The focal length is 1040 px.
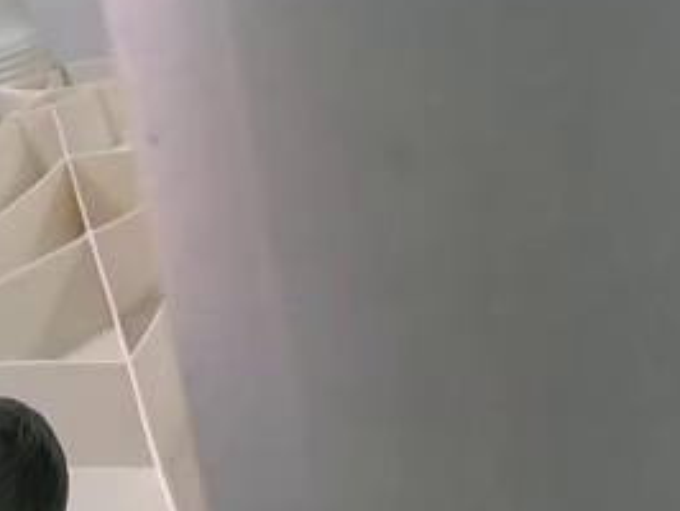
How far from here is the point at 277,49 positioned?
60mm

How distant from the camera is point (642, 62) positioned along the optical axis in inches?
2.21

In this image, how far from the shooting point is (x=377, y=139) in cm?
6.0

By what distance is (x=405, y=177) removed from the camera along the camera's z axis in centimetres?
6.0

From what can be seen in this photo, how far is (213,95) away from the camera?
0.203 feet

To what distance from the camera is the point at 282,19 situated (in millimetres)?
59

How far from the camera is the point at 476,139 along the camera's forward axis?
0.192ft
